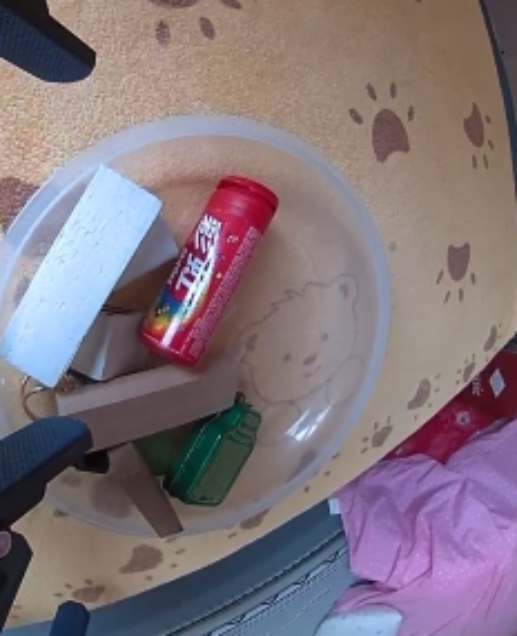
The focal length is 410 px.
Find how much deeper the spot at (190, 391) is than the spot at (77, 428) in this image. Around 8.9 cm
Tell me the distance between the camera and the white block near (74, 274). Around 14.6 cm
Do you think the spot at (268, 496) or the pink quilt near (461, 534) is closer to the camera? The spot at (268, 496)
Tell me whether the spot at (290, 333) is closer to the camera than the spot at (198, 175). No
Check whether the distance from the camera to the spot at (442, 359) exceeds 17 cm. Yes
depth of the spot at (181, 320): Around 17.4 cm
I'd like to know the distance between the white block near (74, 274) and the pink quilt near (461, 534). Around 114.5 cm
